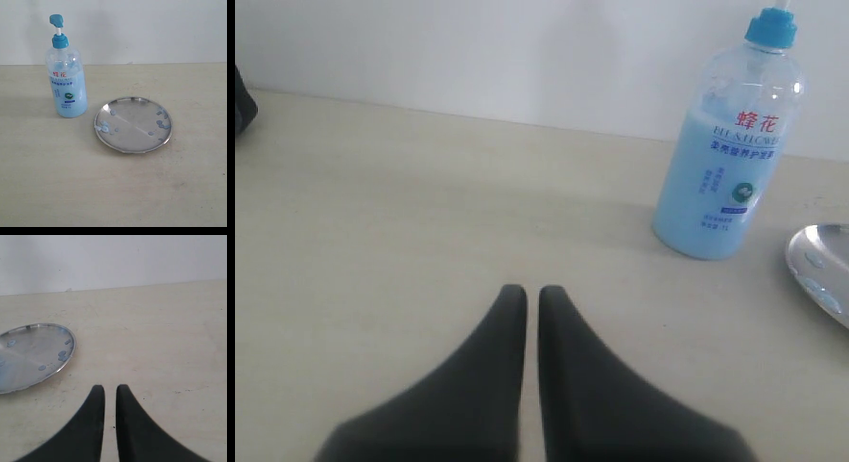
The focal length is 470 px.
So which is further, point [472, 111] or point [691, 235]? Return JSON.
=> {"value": "point [472, 111]"}
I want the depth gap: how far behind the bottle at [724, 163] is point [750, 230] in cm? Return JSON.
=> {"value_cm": 11.4}
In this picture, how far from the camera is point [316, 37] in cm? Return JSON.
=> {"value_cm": 61.1}
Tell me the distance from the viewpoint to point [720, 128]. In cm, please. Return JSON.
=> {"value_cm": 39.2}
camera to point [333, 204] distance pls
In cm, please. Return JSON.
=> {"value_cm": 45.9}
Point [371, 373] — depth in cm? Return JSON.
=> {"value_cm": 30.7}
